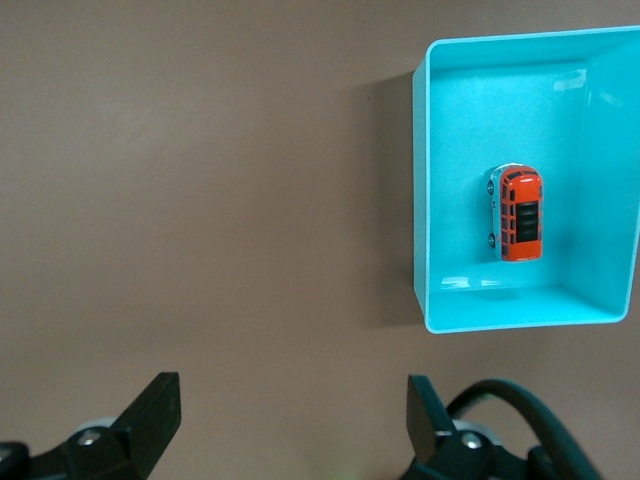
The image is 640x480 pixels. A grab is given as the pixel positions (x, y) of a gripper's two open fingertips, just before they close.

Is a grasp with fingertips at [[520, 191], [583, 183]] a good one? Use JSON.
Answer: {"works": false, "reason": "finger_hits_object"}

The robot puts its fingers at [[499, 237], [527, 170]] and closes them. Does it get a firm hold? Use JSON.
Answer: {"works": false, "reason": "too_narrow"}

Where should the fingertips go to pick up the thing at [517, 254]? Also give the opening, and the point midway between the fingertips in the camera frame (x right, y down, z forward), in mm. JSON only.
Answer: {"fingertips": [[480, 220], [547, 196]], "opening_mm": 86, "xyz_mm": [238, -41, 479]}

